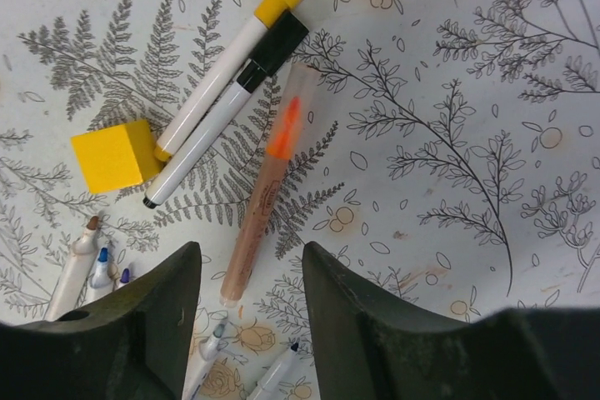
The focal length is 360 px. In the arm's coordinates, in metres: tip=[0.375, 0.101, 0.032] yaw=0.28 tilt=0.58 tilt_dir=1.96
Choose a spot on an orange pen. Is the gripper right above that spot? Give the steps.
Orange pen: pixel (263, 196)
Going straight down, the gripper lands at: (254, 229)
Offset right in the image ≈ 0.004 m
Offset up in the image ≈ 0.017 m
Image right, in the arm's axes = (cos(yaw), sin(yaw)) = (cos(0.28), sin(0.28)) = (0.961, 0.276)
Image up, in the arm's axes = (-sin(yaw), cos(yaw)) = (-0.276, 0.961)
Move = offset right × image right + offset up × image up = 0.004 × (0.961, 0.276) + 0.017 × (-0.276, 0.961) = (-0.001, 0.017) m
Target = tip + move = (0.375, 0.101) + (-0.001, 0.017) = (0.374, 0.118) m
Length of the move = √((-0.001)² + 0.017²) = 0.017 m
Lined up (within 0.02 m)? 0.017 < 0.02, so yes
